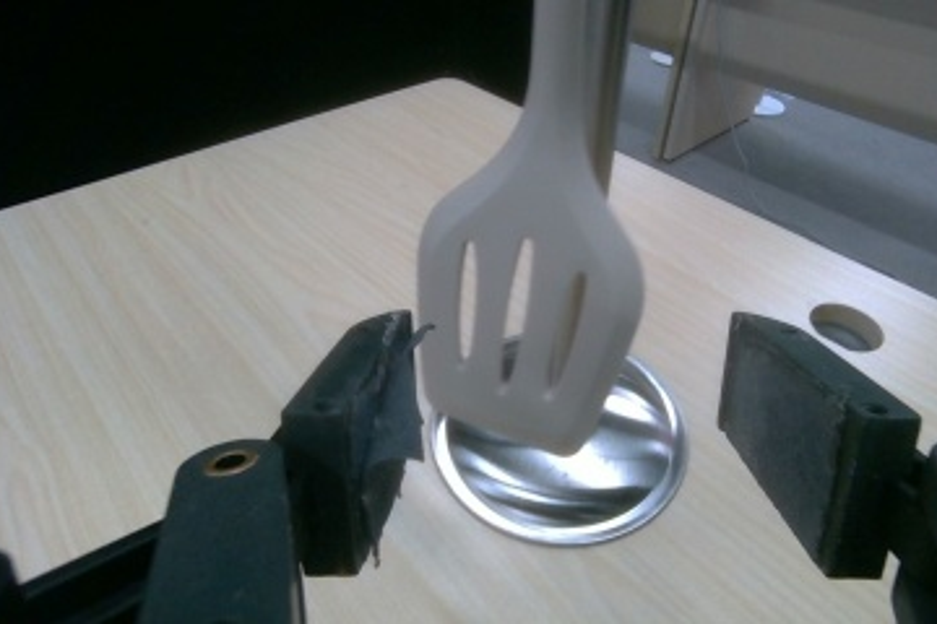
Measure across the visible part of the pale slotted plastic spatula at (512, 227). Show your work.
Physical span ≈ 6.3 cm
Opposite edges: (425, 227), (620, 227)
Apparent span = 620 − 425 = 195 px
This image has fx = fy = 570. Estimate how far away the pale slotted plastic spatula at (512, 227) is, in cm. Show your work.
Depth = focal length × physical span ÷ apparent span = 570 × 6.3 ÷ 195 = 18.4 cm
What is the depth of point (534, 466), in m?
0.31
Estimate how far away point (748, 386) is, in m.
0.09
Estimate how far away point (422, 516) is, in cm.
28.9
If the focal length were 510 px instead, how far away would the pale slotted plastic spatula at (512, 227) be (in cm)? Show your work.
Depth = focal length × physical span ÷ apparent span = 510 × 6.3 ÷ 195 = 16.5 cm
